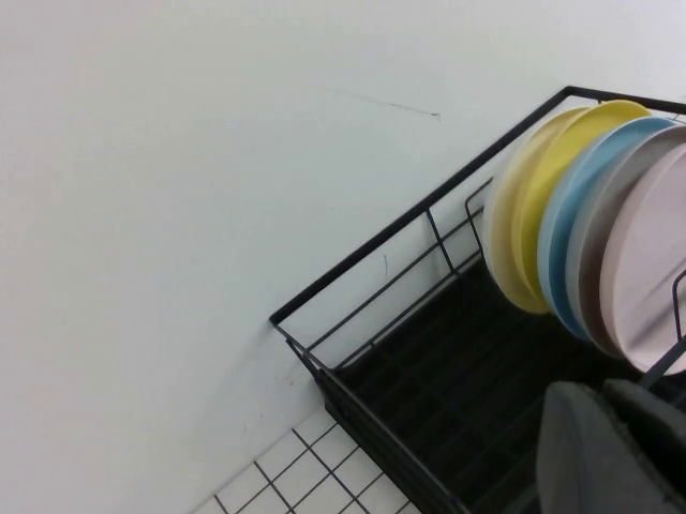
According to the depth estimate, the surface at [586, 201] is 0.473 meters from the camera.
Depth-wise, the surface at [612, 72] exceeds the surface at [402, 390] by 0.105 meters.
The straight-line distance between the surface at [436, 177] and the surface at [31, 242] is 0.385 meters.
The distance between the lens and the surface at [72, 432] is 0.549 meters.
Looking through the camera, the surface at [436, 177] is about 0.673 meters away.
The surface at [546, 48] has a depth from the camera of 0.690 meters.
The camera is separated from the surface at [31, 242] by 0.470 meters.
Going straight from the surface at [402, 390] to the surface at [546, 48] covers 0.388 meters.
